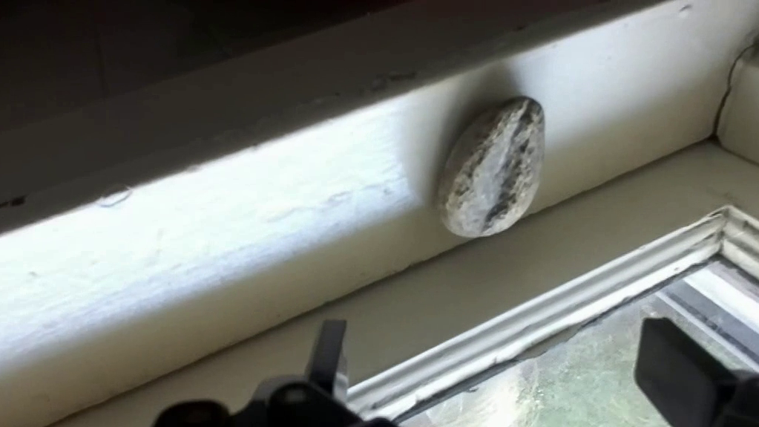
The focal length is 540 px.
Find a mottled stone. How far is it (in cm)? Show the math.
Location: (493, 168)
Opposite edges: (462, 237), (529, 97)
Size in pixels = √((529 − 462)² + (237 − 97)²) = 155 px
Real size ≈ 5.8 cm
Distance from the camera = focal length × real size ÷ size in pixels = 540 × 5.8 ÷ 155 = 20.2 cm
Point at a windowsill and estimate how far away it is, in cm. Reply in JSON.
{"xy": [162, 260], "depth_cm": 19.4}
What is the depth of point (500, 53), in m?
0.21
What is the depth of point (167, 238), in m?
0.19
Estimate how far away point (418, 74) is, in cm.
20.1
